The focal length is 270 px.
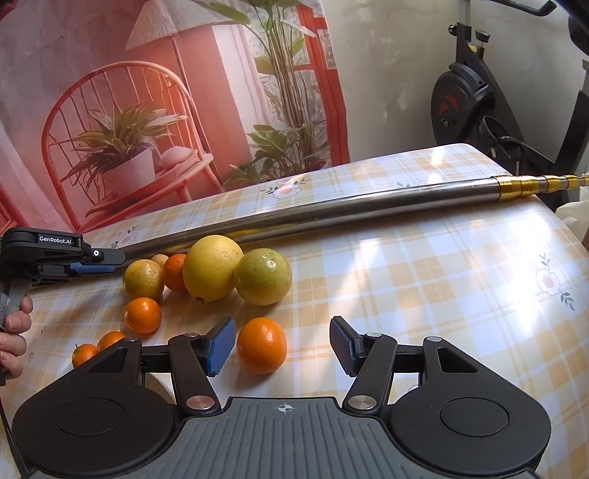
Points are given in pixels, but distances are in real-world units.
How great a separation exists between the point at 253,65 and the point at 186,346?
30.15 inches

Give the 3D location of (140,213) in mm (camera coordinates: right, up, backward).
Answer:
(-374, 116, -650)

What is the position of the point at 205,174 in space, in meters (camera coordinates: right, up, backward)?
(-0.211, 0.230, -0.710)

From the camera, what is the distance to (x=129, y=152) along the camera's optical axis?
558 millimetres

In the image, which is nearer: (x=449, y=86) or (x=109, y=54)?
(x=109, y=54)

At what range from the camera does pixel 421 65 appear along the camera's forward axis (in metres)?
0.937

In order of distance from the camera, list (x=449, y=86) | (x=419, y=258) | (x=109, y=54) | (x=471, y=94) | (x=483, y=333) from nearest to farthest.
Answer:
(x=483, y=333) < (x=419, y=258) < (x=109, y=54) < (x=471, y=94) < (x=449, y=86)

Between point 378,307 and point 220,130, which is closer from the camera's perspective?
point 378,307

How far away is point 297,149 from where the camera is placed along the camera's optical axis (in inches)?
32.32

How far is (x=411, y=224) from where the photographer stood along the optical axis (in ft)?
0.851

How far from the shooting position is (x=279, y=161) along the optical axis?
2.682 ft

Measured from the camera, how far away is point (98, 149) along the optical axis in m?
0.508

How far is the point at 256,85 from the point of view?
0.649 meters

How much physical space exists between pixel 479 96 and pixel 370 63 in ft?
1.833

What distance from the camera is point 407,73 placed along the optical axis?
0.982 meters

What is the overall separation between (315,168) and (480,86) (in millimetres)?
681

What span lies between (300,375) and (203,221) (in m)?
0.260
